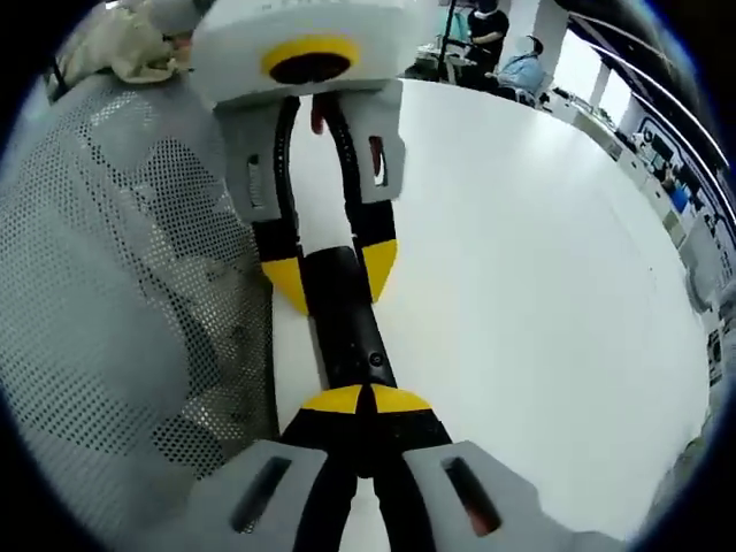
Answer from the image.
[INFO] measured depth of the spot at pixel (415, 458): 5.2 centimeters
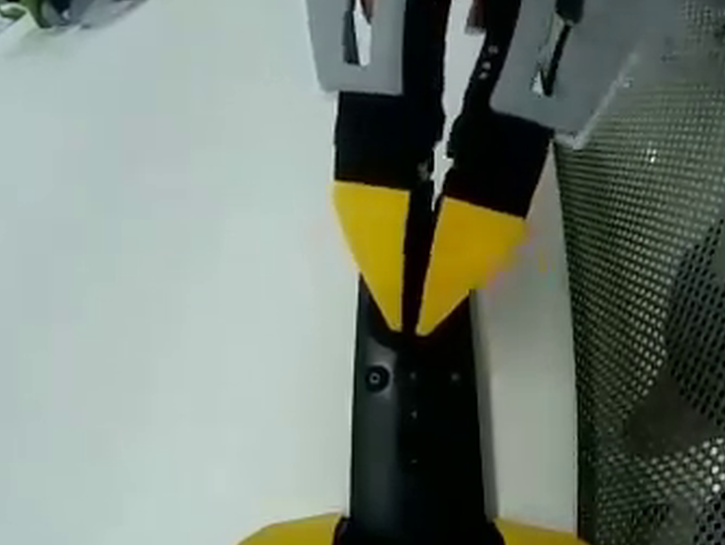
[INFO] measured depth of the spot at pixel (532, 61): 8.7 centimeters
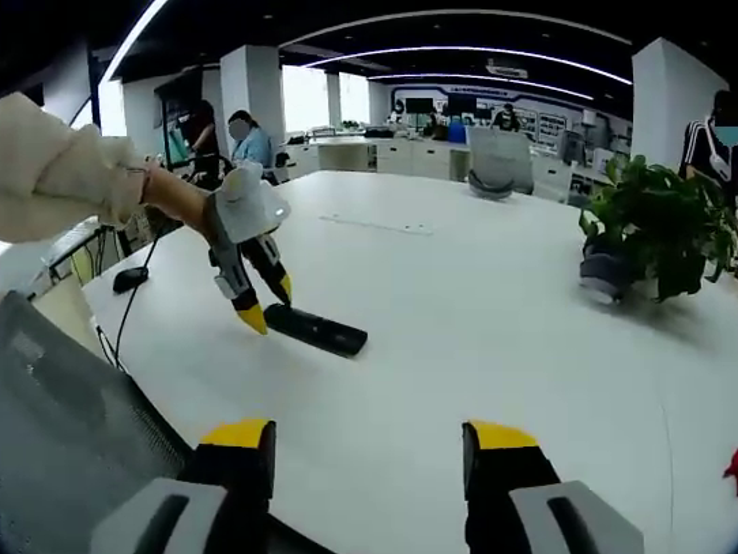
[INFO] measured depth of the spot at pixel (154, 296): 45.6 centimeters
